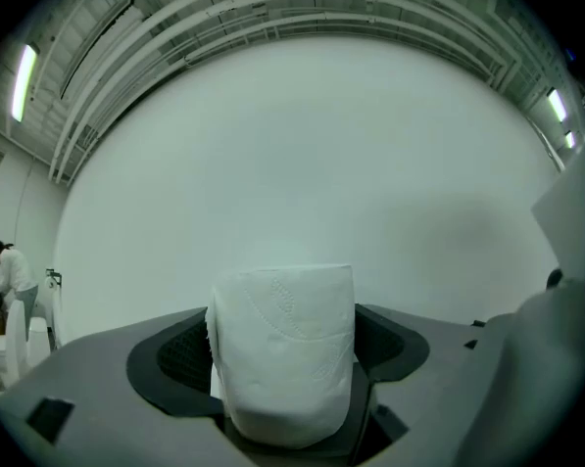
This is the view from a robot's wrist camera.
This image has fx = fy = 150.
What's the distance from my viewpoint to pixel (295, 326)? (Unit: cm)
Roughly 7.2 cm.
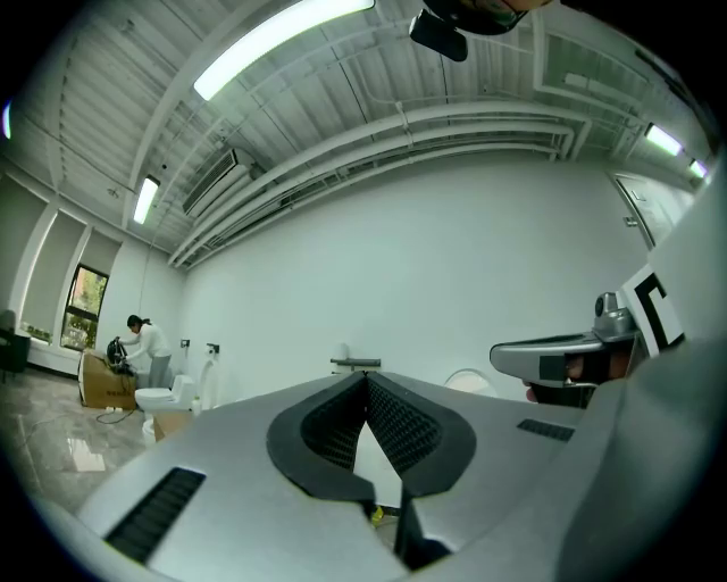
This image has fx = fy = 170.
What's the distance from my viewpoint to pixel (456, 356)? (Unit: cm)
Roughly 91.3 cm.
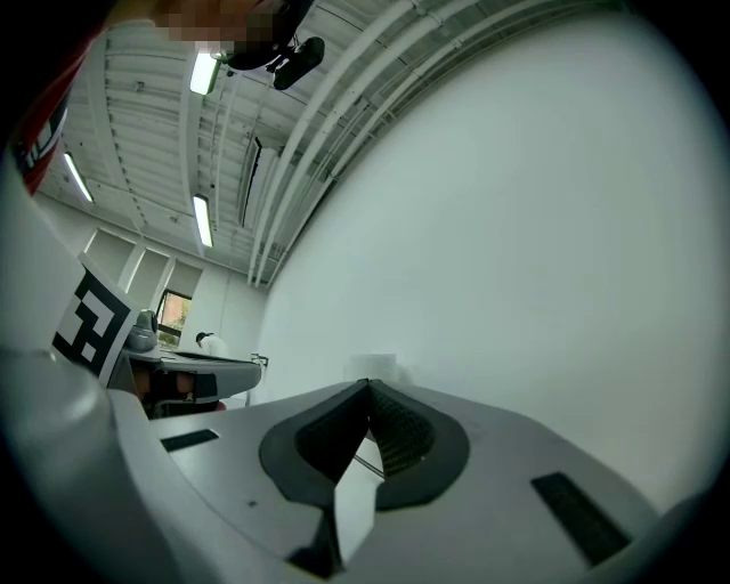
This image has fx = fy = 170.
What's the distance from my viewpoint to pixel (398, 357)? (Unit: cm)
Roughly 34.2 cm.
